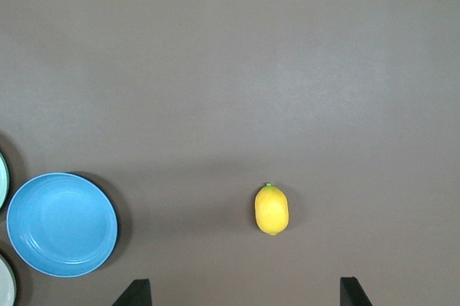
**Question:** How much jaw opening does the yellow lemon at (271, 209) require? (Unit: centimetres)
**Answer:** 6.0 cm

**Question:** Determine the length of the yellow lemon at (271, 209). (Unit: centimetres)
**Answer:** 8.9 cm

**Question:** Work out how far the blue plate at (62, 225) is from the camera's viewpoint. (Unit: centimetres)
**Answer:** 59.9 cm

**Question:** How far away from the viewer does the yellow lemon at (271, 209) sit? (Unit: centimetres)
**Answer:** 54.9 cm

